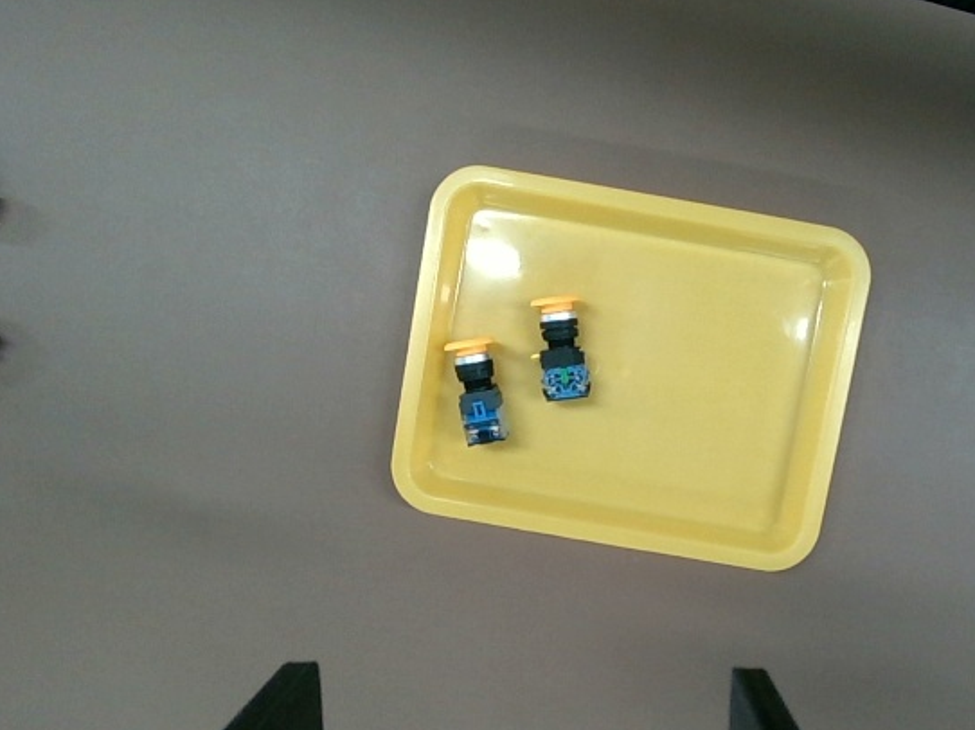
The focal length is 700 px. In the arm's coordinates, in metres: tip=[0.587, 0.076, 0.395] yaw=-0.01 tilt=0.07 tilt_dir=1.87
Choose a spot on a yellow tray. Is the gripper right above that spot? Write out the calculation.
Yellow tray: pixel (720, 313)
Spot straight below the gripper: (570, 476)
Offset right in the image ≈ 0.120 m
Offset up in the image ≈ 0.127 m
Image right, in the arm's axes = (cos(yaw), sin(yaw)) = (cos(-0.01), sin(-0.01)) = (1.000, -0.010)
Image up, in the arm's axes = (-sin(yaw), cos(yaw)) = (0.010, 1.000)
Move = offset right × image right + offset up × image up = 0.120 × (1.000, -0.010) + 0.127 × (0.010, 1.000) = (0.121, 0.126) m
Goal = tip + move = (0.587, 0.076) + (0.121, 0.126) = (0.708, 0.202) m
Distance to move = √(0.121² + 0.126²) = 0.175 m
Lined up (within 0.02 m)? 0.175 ≥ 0.02, so no
